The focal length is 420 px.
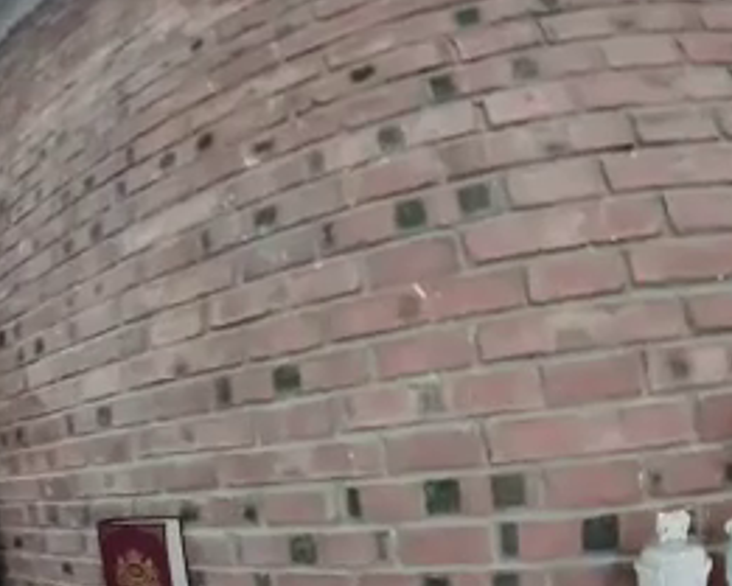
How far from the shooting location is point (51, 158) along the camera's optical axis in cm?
82.9

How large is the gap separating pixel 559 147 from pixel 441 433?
0.372m

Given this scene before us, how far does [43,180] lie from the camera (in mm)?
821

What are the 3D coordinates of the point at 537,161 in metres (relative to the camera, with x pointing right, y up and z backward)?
(0.205, 0.164, -0.529)

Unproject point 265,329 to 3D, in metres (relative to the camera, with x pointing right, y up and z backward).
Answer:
(-0.135, -0.046, -0.568)

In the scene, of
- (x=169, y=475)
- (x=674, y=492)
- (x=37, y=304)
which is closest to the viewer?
(x=674, y=492)

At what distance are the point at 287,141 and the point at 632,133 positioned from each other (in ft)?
1.470

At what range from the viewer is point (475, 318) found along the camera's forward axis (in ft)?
1.643

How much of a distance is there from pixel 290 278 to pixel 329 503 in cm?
30.1

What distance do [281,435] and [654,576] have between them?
447mm

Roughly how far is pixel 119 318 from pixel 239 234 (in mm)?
262

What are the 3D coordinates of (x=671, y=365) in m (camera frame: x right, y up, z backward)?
(0.338, -0.058, -0.430)

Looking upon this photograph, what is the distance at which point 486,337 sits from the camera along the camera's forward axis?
49.1cm

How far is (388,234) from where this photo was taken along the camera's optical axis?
1.820 ft

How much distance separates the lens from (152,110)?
2.449 feet

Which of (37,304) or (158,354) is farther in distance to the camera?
(37,304)

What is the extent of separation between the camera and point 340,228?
0.574 metres

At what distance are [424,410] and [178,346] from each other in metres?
0.378

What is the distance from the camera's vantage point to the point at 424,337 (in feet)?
1.668

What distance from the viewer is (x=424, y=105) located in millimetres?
588

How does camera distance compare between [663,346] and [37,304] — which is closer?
[663,346]

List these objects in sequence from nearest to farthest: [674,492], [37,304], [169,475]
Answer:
1. [674,492]
2. [169,475]
3. [37,304]

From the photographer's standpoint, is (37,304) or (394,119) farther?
(37,304)
